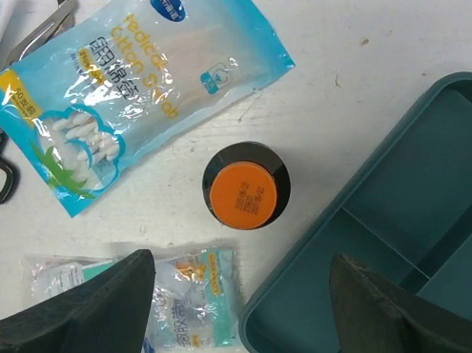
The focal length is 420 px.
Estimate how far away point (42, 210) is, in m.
0.28
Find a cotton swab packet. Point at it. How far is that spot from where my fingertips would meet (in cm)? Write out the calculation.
Where the fingertips would meet: at (240, 259), depth ≈ 14.9 cm
Cotton swab packet: at (124, 81), depth ≈ 23.9 cm
Ahead = object depth - fingertip depth = 23.9 - 14.9 = 9.0 cm
Right of the fingertips ≈ -6.9 cm
Down from the fingertips ≈ -9.2 cm
Total distance = √(ahead² + right² + down²) = √(9.0² + (-6.9)² + (-9.2)²) = 14.6 cm
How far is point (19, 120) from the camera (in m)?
0.25
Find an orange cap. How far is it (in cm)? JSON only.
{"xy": [246, 186], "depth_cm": 17.4}
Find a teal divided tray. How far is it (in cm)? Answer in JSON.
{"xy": [459, 171], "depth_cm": 26.7}
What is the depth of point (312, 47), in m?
0.26
